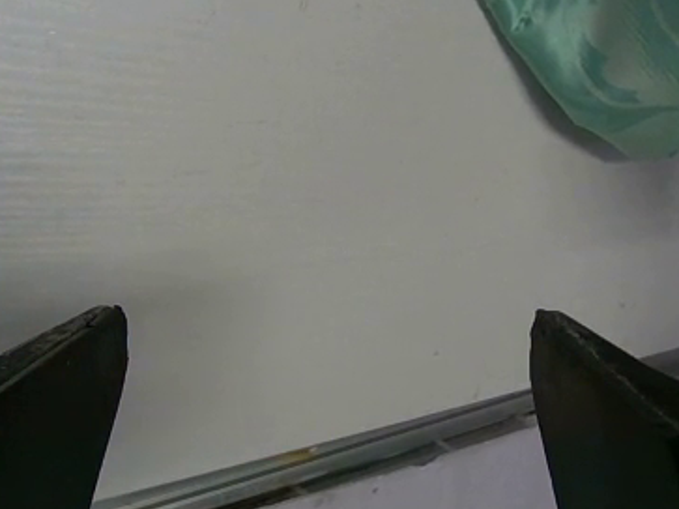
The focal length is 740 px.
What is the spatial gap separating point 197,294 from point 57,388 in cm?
18.1

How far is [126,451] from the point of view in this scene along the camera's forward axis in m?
0.301

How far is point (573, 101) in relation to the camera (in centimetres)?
35.9

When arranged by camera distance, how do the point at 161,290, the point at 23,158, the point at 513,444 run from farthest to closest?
1. the point at 513,444
2. the point at 161,290
3. the point at 23,158

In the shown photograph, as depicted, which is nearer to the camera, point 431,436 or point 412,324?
point 412,324

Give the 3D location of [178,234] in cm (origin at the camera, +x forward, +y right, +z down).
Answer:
(28.6, -6.2, -0.8)

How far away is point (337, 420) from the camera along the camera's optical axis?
0.361 metres

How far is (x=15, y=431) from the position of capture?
0.103 meters

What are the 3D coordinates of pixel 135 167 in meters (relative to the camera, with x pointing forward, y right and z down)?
(0.268, -0.074, -0.032)

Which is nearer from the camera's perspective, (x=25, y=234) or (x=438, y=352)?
(x=25, y=234)

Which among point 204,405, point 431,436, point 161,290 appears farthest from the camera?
point 431,436

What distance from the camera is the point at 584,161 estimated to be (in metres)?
0.408

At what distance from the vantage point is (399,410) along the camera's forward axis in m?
0.382

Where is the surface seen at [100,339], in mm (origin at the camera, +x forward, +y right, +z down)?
(136, -44, 16)

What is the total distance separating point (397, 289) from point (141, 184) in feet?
0.458

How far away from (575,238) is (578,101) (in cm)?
9.5

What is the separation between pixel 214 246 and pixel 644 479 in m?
0.225

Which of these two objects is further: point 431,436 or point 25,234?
point 431,436

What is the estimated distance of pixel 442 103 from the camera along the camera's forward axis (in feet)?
1.114

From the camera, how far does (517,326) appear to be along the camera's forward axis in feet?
1.369

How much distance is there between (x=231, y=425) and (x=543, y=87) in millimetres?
227

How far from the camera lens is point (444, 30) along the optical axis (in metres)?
0.328

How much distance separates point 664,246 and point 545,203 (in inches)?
5.17
